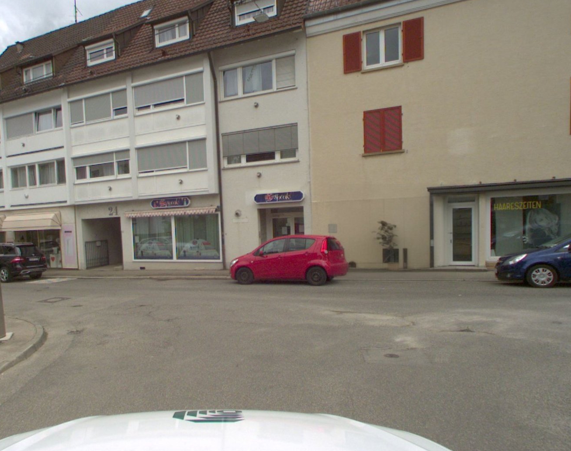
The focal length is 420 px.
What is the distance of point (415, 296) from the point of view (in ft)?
34.9

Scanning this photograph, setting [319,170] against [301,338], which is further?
[319,170]

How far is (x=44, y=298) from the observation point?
12096 mm

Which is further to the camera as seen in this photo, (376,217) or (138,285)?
(376,217)

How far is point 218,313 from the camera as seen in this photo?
9070 mm

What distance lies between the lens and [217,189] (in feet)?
59.0

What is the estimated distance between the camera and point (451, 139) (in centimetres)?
1571

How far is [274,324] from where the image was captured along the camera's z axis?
26.3ft

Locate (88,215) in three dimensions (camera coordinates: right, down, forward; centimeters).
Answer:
(-1004, -51, 2013)

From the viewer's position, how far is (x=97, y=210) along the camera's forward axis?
1992 centimetres

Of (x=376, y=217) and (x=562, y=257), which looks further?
(x=376, y=217)

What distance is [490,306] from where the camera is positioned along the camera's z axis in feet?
31.0

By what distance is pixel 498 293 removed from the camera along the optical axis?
1104cm

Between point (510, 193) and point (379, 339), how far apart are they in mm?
10493

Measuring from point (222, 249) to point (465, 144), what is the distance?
9583mm

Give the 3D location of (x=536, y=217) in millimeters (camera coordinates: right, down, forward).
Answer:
(7727, -189, 15442)

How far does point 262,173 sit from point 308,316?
9767 millimetres

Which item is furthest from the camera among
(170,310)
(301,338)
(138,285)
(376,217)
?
(376,217)

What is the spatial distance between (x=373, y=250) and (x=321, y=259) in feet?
13.6

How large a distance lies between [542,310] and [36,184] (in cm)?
2218

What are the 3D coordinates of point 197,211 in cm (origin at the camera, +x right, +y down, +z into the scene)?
(-394, -63, 1816)

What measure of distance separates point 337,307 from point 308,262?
3.97 meters

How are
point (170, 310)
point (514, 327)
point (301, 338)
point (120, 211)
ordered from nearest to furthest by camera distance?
1. point (301, 338)
2. point (514, 327)
3. point (170, 310)
4. point (120, 211)
